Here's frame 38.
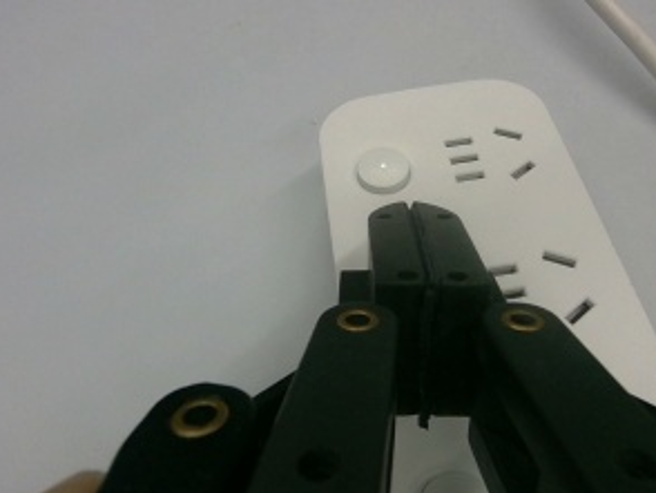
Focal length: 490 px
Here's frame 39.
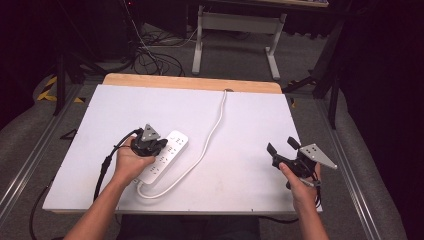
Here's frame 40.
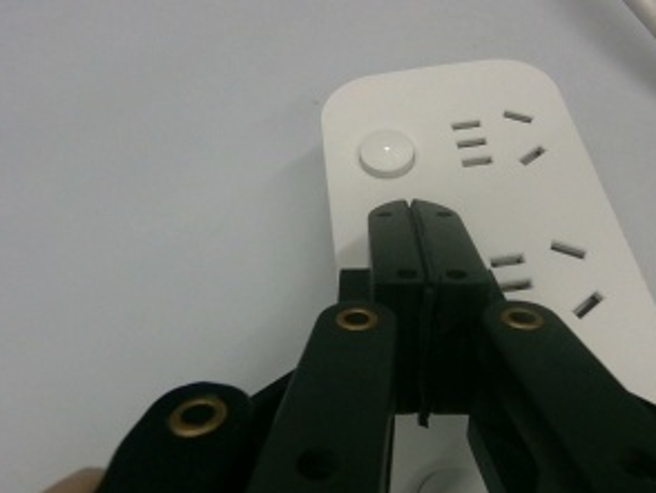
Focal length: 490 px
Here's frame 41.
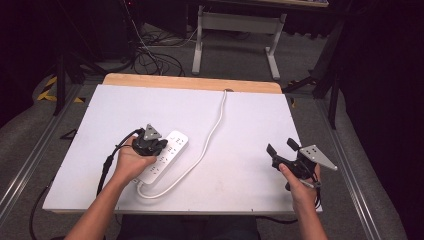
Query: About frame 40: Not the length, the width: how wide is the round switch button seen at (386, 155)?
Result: 0.015 meters
